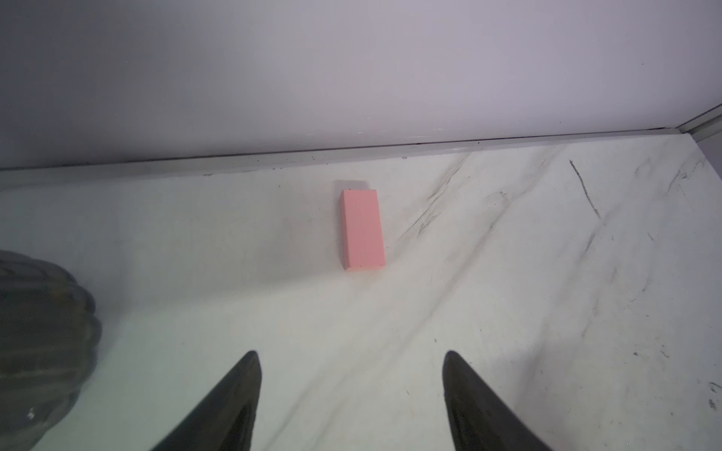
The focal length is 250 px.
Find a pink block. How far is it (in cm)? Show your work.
Pixel: (364, 256)
Edges: (360, 189), (365, 269)
Size in the image = √((365 - 360)² + (269 - 189)²) = 80 px
True size ≈ 6.0 cm
Distance from the camera = focal length × true size / size in the image = 250 × 6.0 / 80 = 18.8 cm
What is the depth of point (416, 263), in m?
0.215
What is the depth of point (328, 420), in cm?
16.4
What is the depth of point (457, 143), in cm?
27.2
